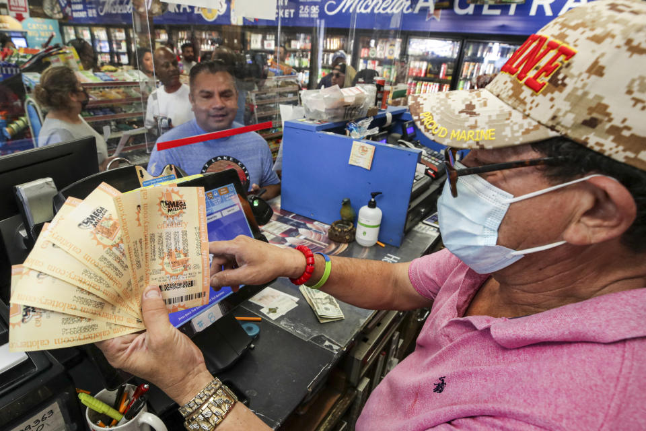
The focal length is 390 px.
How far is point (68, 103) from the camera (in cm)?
115.0
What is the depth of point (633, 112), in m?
0.381
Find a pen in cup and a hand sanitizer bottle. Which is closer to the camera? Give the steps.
Pen in cup: pixel (99, 406), depth: about 45.9 cm
Hand sanitizer bottle: pixel (369, 223), depth: about 110.5 cm
Depths: 45.9 < 110.5
Closer to the camera: pen in cup
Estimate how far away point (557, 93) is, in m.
0.420
